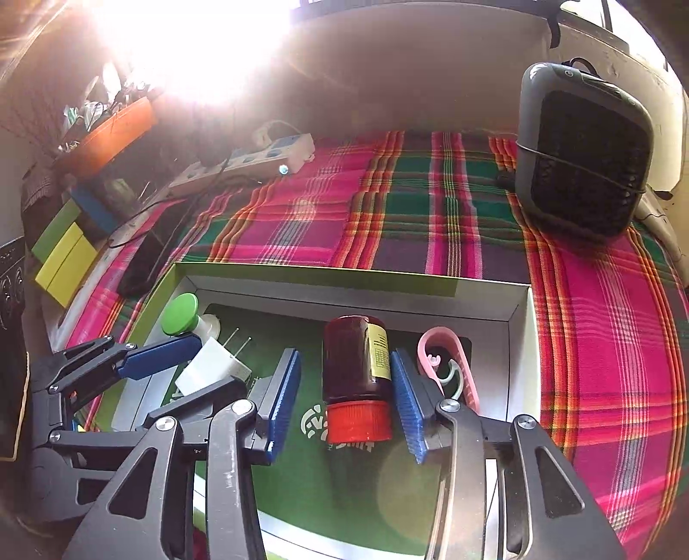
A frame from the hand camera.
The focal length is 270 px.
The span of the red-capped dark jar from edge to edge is three centimetres.
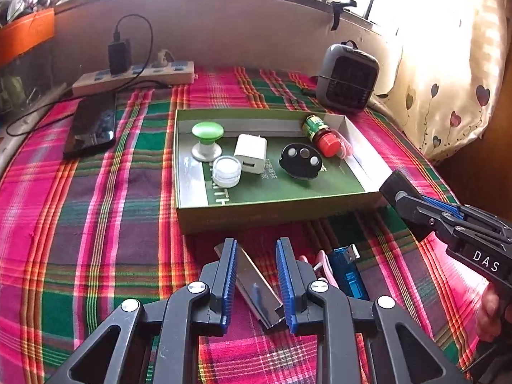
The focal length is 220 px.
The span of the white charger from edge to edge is three centimetres.
